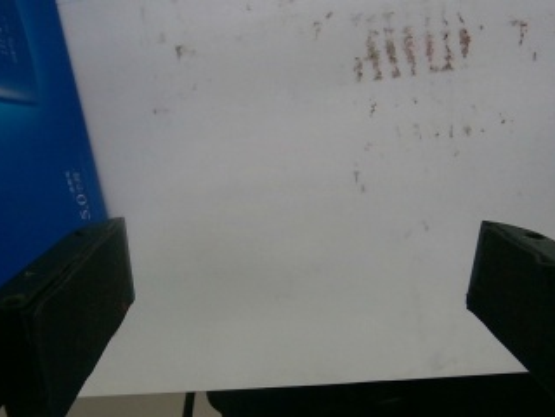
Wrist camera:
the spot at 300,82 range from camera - 25 cm
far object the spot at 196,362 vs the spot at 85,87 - the spot at 196,362
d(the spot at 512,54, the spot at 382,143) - 9 cm
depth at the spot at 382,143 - 25 cm
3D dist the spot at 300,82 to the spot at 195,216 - 12 cm
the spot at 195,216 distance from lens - 27 cm
